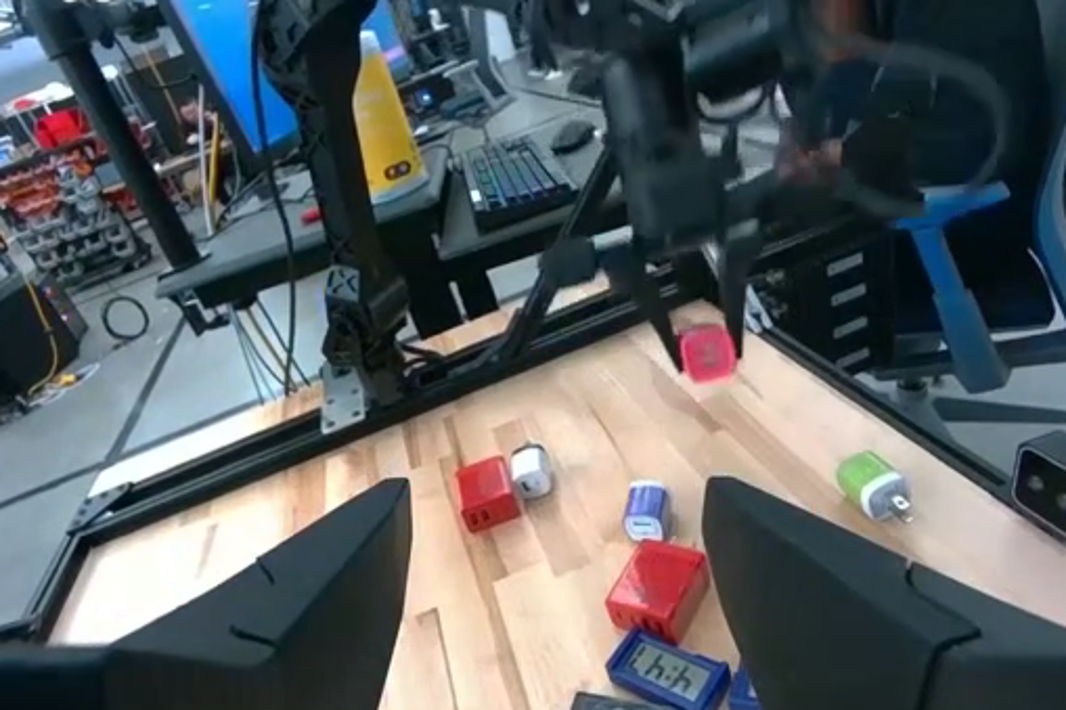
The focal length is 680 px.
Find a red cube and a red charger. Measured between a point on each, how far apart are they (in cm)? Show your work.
Red cube: at (491, 509), depth ≈ 54.5 cm
Red charger: at (654, 597), depth ≈ 41.0 cm
Offset across the image ≈ 10.5 cm
Depth offset = 54.5 - 41.0 = 13.5 cm
Total distance = √(offset across the image² + depth offset²) = √(10.5² + 13.5²) = 17.1 cm
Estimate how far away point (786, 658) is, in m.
0.082
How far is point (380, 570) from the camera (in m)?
0.086
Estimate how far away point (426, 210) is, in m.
0.963
